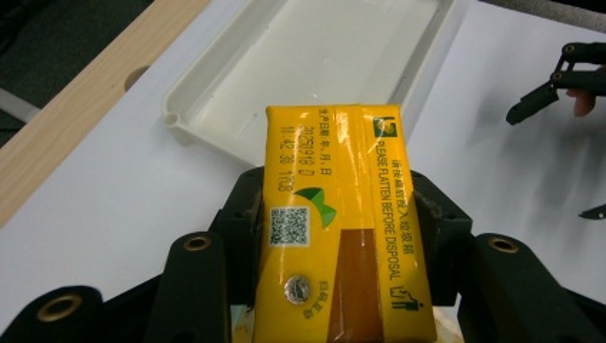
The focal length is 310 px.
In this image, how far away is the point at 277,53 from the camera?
35.4 centimetres

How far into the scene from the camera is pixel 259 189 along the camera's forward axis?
8.8 centimetres

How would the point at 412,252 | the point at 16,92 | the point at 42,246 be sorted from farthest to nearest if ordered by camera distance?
the point at 16,92, the point at 42,246, the point at 412,252

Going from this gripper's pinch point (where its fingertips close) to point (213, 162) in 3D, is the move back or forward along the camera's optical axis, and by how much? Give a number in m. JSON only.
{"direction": "forward", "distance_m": 0.190}

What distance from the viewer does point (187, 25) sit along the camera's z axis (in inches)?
16.28

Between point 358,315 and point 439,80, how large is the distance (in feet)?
1.044

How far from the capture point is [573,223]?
0.268 m

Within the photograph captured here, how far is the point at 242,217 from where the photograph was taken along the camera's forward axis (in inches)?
2.93

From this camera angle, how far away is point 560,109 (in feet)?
1.024

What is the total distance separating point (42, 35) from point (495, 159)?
1.894 meters

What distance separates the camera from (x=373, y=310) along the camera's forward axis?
7.4 cm

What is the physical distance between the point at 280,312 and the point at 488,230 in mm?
257

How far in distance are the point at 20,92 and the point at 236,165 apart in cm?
152.5

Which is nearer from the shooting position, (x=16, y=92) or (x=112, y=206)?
(x=112, y=206)

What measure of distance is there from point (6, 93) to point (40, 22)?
1.483 feet

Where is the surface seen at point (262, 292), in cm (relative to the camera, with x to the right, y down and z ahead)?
(-1.0, 3.0, 7.6)

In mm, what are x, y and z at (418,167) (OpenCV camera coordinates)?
(109, -4, 293)

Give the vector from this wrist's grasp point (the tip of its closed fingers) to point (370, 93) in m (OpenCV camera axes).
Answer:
(0.062, -0.090, 0.214)

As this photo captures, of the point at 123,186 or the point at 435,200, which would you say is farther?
the point at 123,186

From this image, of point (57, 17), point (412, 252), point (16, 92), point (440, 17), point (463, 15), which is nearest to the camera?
point (412, 252)

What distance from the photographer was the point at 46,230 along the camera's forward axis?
0.283 m

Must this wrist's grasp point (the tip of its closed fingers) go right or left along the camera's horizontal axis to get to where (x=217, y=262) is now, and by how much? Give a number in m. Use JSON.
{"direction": "left", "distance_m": 0.027}

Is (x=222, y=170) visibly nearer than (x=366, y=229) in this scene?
No

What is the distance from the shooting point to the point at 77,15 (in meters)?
1.465

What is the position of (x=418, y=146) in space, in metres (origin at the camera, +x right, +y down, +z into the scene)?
(0.112, -0.025, 0.302)

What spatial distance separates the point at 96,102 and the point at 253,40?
0.666 feet

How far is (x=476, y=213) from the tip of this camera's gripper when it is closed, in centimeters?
21.9
